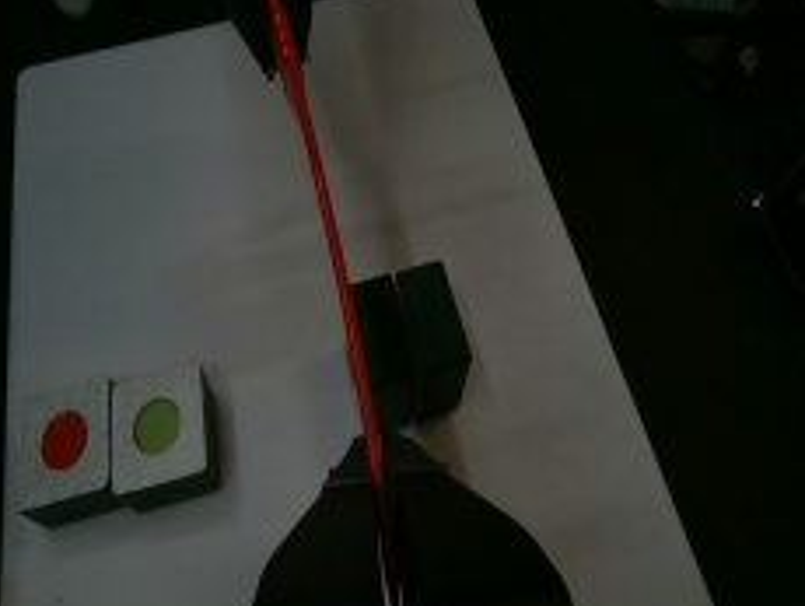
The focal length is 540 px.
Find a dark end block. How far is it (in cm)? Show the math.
Pixel: (442, 352)
Edge pixels: (412, 343), (464, 336)
Size in pixels = sqrt((464 - 412)**2 + (343 - 336)**2) = 52 px
Real size ~ 2.0 cm
Distance from the camera = focal length * real size / size in pixels = 540 * 2.0 / 52 = 20.8 cm
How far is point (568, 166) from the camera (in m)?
0.277
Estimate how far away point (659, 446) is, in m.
0.231
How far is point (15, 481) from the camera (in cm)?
23.1
